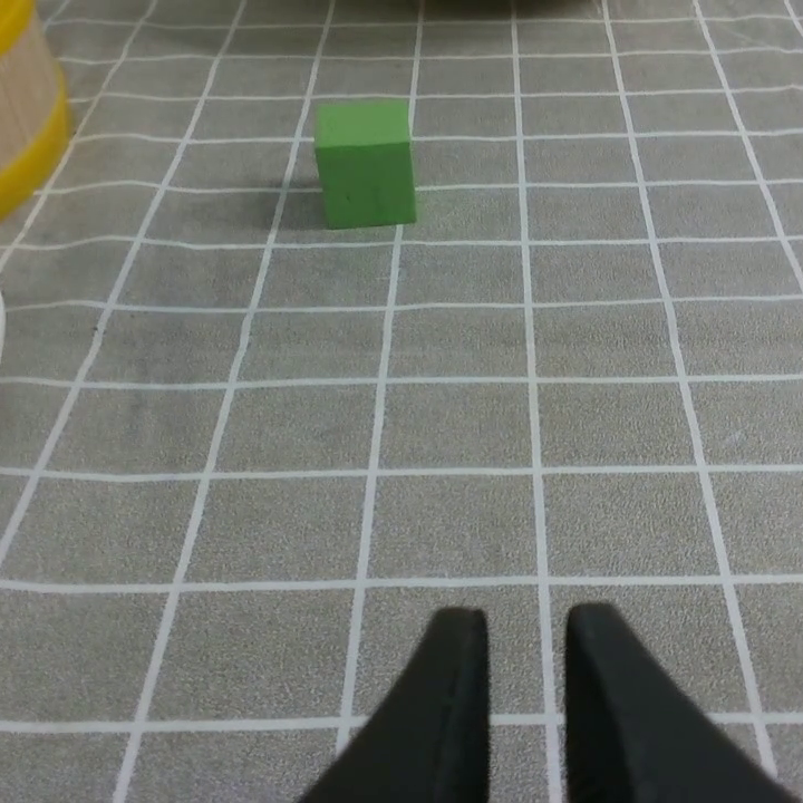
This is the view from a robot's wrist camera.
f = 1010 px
How far does the camera sit from the green cube? Give it in mm. Return JSON.
Answer:
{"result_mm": 380}
Could a parallel gripper set to 50 mm close around the green cube? Return JSON.
Answer:
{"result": true}
